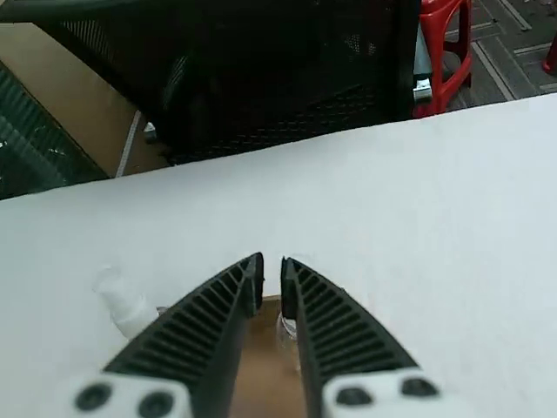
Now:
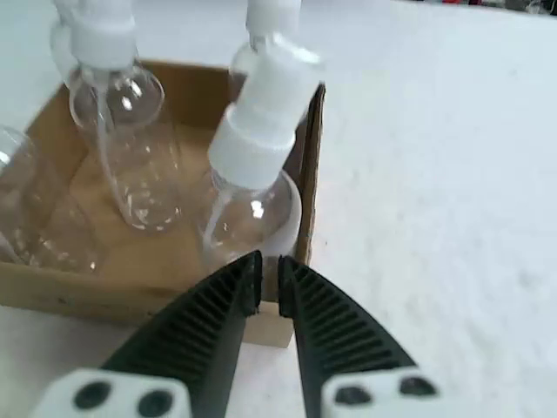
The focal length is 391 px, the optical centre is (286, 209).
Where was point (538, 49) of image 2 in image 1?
[520, 129]
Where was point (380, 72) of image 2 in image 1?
[379, 209]
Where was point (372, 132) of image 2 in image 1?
[389, 282]
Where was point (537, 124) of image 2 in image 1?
[541, 224]
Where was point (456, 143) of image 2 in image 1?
[469, 271]
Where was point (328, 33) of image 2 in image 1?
[323, 179]
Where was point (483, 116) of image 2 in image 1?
[486, 230]
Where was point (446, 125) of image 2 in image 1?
[455, 253]
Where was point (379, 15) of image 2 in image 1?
[363, 142]
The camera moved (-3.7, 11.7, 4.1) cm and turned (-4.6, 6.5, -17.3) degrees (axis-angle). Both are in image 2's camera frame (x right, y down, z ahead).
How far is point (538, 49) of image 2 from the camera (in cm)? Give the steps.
In image 1: (520, 129)
Lens distortion: small
With the camera's turn undone = (520, 129) rotated by (4.6, -6.5, 17.3) degrees = (483, 166)
Shift in y = 166 - 49 = 117 px
Pixels from centre = 166 - 209 = -43 px
Depth = (focal length × move down - pixels from centre × move ahead) / shift = (391 × 11.7 - (-43) × 4.1) / 117 = (4574.7 - (-176.3)) / 117 = 4751 / 117 = 40.6 cm
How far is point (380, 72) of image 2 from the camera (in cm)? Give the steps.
In image 1: (379, 209)
Lens distortion: small
With the camera's turn undone = (379, 209) rotated by (4.6, -6.5, 17.3) degrees = (334, 199)
Shift in y = 199 - 72 = 127 px
Pixels from centre = 199 - 209 = -10 px
Depth = (focal length × move down - pixels from centre × move ahead) / shift = (391 × 11.7 - (-10) × 4.1) / 127 = (4574.7 - (-41)) / 127 = 4615.7 / 127 = 36.3 cm
